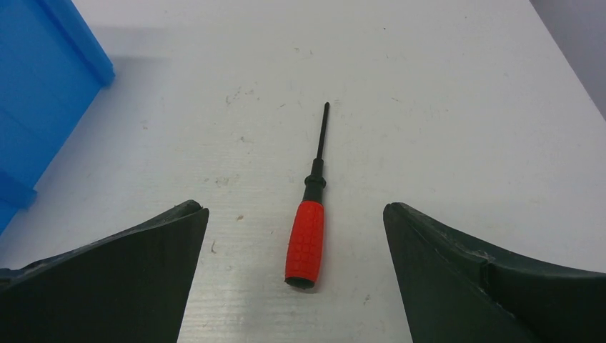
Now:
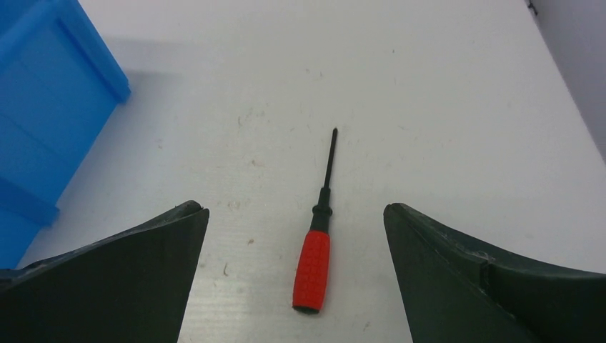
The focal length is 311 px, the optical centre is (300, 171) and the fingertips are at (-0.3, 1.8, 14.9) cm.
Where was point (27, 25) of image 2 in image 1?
out of view
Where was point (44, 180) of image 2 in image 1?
[21, 160]
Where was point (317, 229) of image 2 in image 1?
[310, 199]
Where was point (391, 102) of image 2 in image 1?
[384, 76]
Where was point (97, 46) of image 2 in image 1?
[80, 28]
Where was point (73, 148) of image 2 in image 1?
[53, 130]
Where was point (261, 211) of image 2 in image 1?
[251, 187]
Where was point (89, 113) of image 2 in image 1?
[71, 95]
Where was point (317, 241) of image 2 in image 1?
[310, 211]
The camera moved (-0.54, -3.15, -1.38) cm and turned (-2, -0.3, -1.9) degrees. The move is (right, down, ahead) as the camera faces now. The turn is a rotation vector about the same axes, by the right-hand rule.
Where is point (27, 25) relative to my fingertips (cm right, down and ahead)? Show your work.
Match in image 1: out of view, so can't triangulate
Depth by eye ≈ 21.5 cm
Right of the camera ≈ -19.1 cm
Down from the camera ≈ -10.2 cm
From the fingertips = (right, down, depth) − fingertips = (-19.1, -10.2, 21.5) − (-0.3, 1.8, 14.9) = (-18.8, -12.0, 6.6) cm
Between the fingers? no
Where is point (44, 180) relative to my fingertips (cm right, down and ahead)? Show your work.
Match in image 1: (21, 160)
Lens distortion: small
Without the rotation = (21, 160) rotated by (2, 0.3, 1.9) degrees = (24, 140)
Parallax in y = 140 − 180 = -40 px
Pixels from centre = 140 − 171 = -31 px
Depth = (focal length × move down − pixels from centre × move ahead) ÷ parallax = (311 × (-3.15) − (-31) × (-1.38)) ÷ (-40) = (-979.65 − 42.78) ÷ (-40) = -1022.43 ÷ (-40) = 25.6 cm
Right of the camera ≈ -21.4 cm
Down from the camera ≈ 0.8 cm
From the fingertips = (right, down, depth) − fingertips = (-21.4, 0.8, 25.6) − (-0.3, 1.8, 14.9) = (-21.1, -1.0, 10.7) cm
Between the fingers? no
